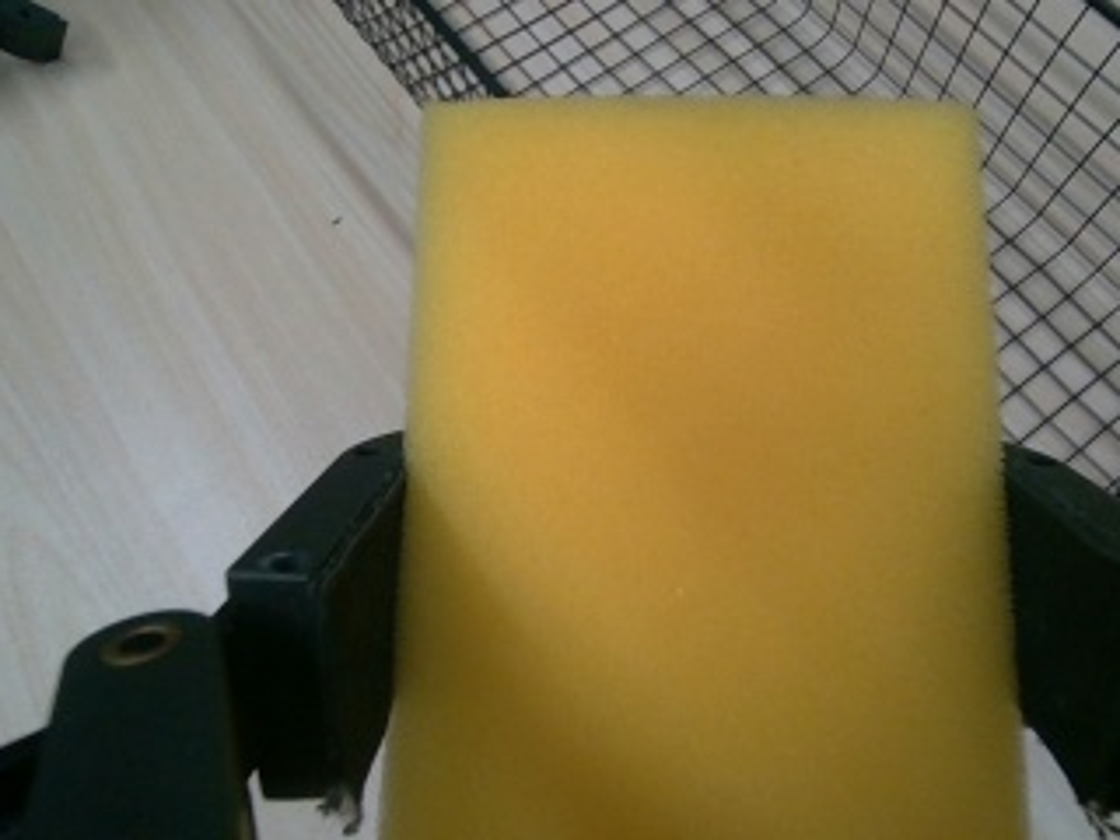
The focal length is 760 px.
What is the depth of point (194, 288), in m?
0.258
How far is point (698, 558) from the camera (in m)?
0.077
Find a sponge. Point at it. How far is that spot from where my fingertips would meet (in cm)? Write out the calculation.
Where the fingertips would meet: at (675, 464), depth ~ 11.2 cm
Sponge: at (705, 652), depth ~ 7.6 cm
Forward = object depth - fingertip depth = 7.6 - 11.2 = -3.6 cm
Right of the fingertips ~ 0.0 cm
Down from the fingertips ~ 1.7 cm
Total distance = sqrt(forward**2 + right**2 + down**2) = sqrt((-3.6)**2 + 0.0**2 + 1.7**2) = 4.0 cm
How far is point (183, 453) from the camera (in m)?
0.239
